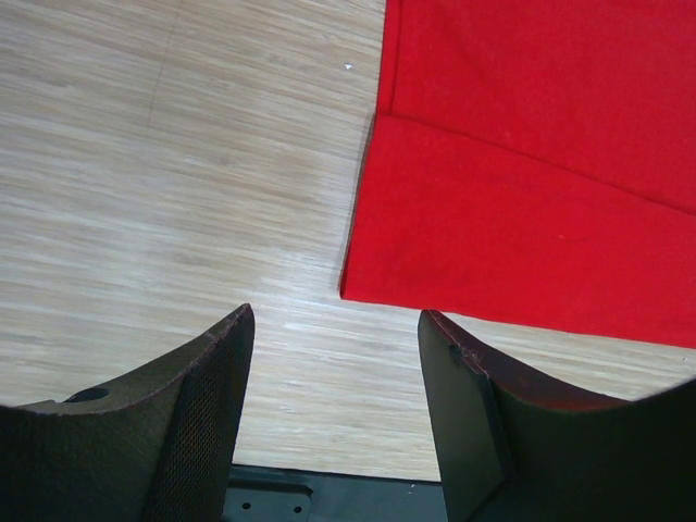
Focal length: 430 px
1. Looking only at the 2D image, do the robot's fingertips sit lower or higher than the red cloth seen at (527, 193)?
Lower.
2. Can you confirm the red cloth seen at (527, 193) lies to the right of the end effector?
Yes.
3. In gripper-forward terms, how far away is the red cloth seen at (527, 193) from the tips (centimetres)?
Around 15.5 cm.
